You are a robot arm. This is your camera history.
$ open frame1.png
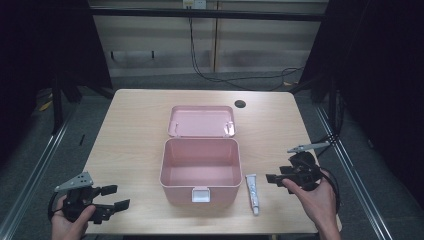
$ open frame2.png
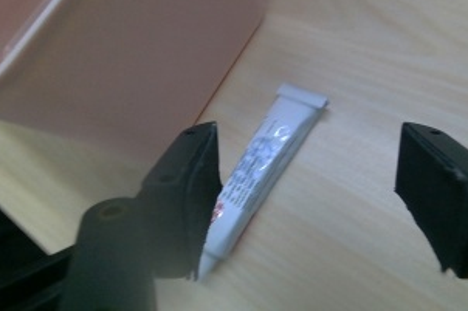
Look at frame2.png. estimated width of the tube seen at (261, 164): 0.024 metres
